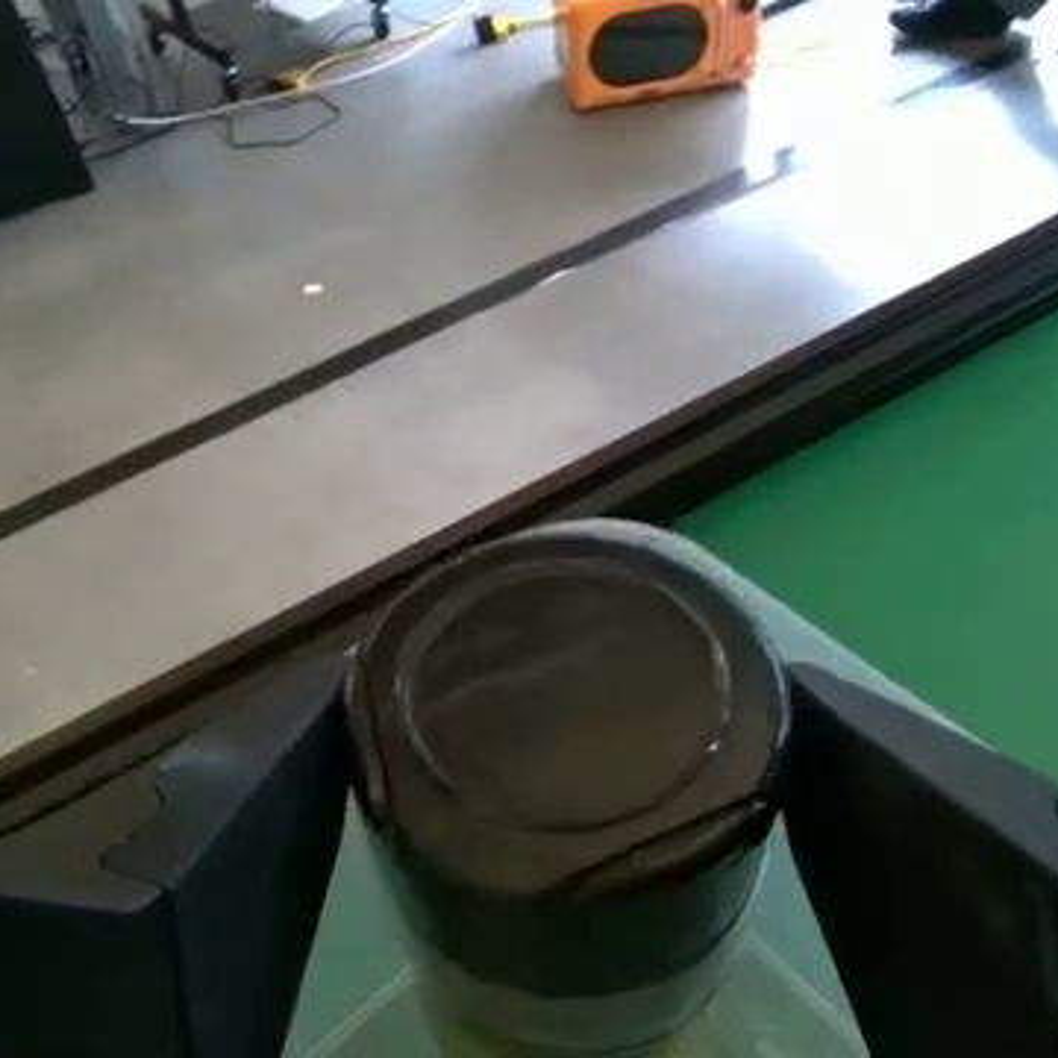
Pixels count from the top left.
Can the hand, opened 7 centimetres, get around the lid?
Yes
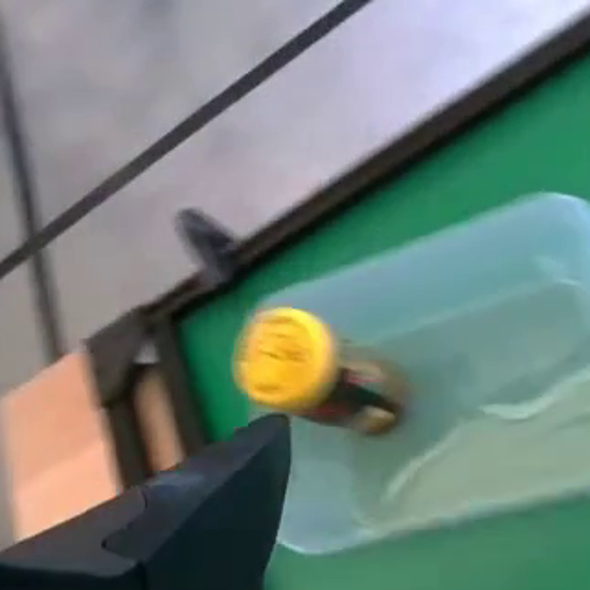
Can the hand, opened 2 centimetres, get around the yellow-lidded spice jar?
No
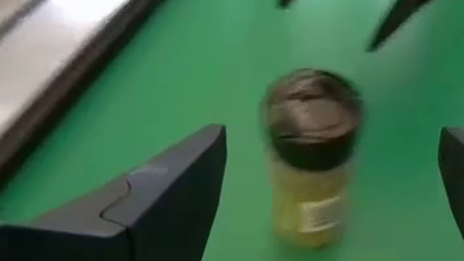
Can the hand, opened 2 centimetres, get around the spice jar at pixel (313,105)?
No
